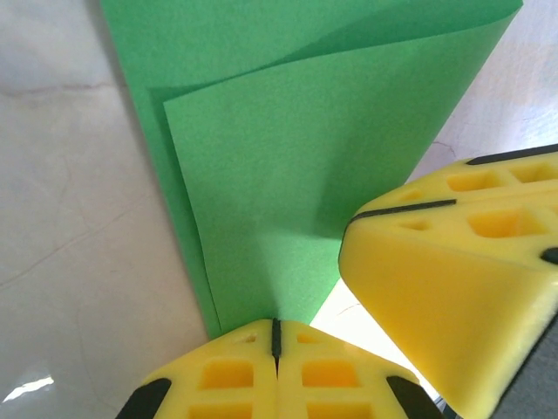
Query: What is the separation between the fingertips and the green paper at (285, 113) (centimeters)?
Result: 6.1 cm
